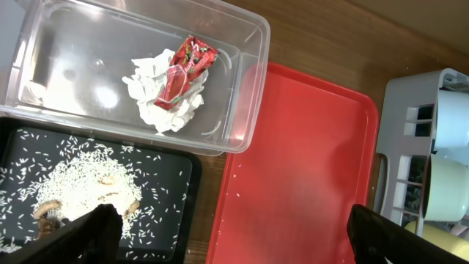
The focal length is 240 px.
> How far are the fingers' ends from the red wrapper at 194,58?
around 312 mm
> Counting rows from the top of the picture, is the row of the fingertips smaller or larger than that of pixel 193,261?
smaller
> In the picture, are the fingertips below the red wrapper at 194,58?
yes
